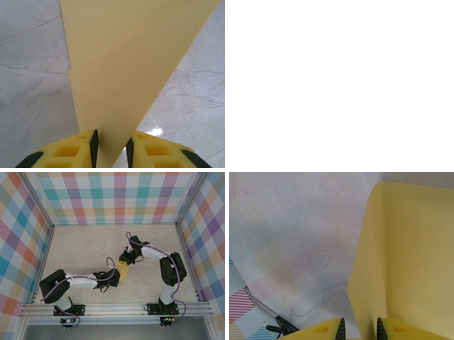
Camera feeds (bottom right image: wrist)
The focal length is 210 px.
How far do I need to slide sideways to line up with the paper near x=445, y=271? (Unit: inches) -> Right 2.1in.
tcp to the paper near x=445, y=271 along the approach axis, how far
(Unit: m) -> 0.045m.
